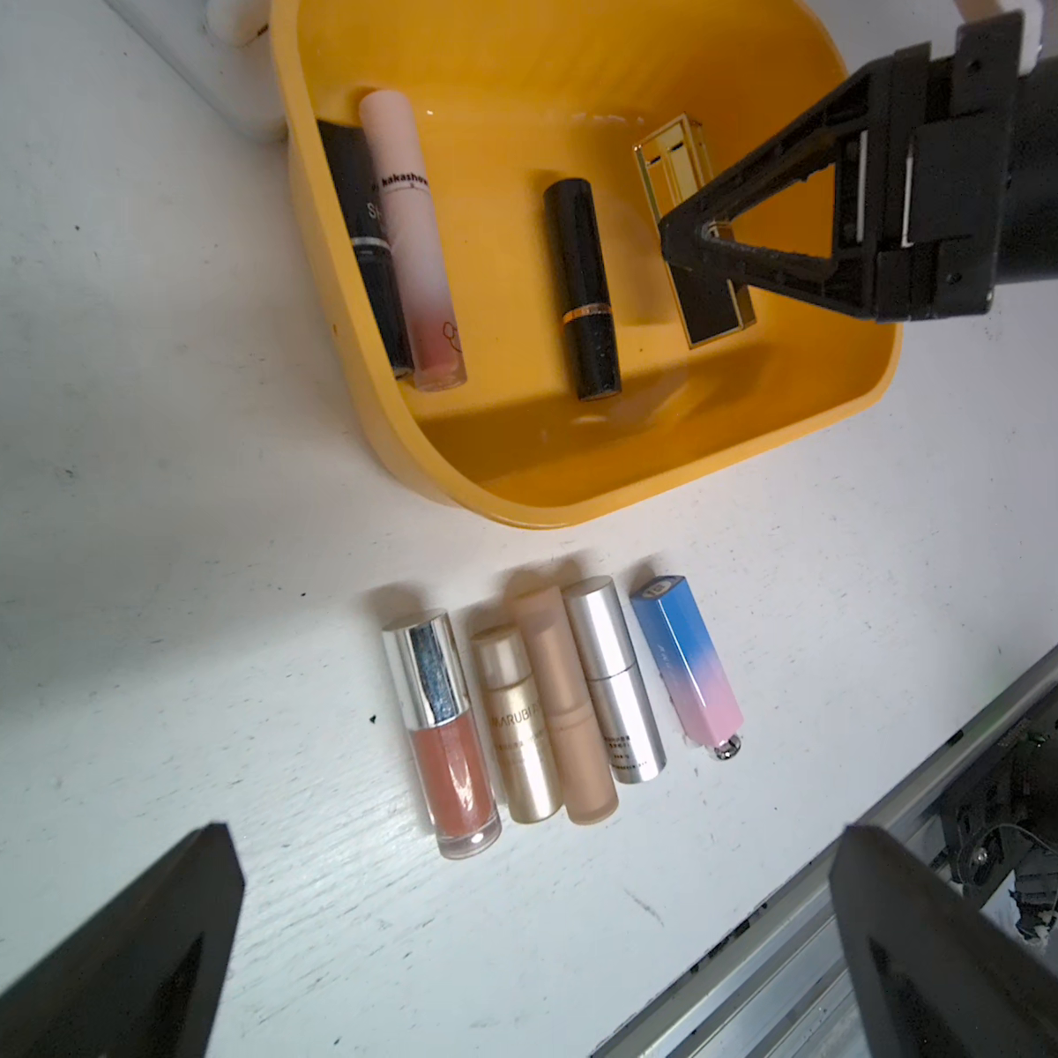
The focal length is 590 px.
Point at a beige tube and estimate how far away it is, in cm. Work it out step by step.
Location: (540, 614)
Edge pixels: (533, 592), (597, 821)
Apparent size = √((597 - 533)² + (821 - 592)²) = 238 px
True size ≈ 8.3 cm
Distance from the camera = focal length · true size / apparent size = 590 · 8.3 / 238 = 20.6 cm
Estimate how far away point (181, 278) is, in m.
0.180
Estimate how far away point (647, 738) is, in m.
0.233
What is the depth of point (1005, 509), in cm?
44.5
